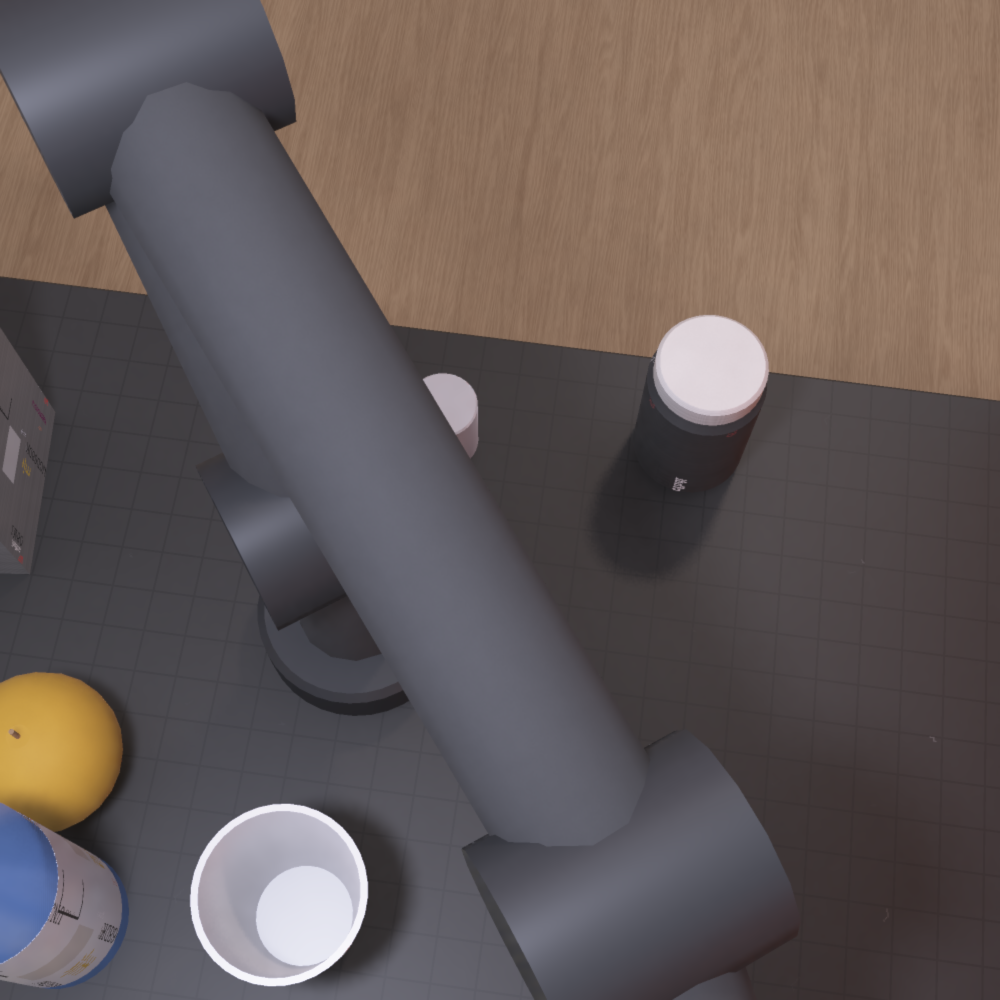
From the lens, pixel (805, 551) is about 78.7 cm away.
From the lens, pixel (132, 917) is about 71.3 cm away.
From the lens, pixel (874, 211) is about 168.4 cm away.
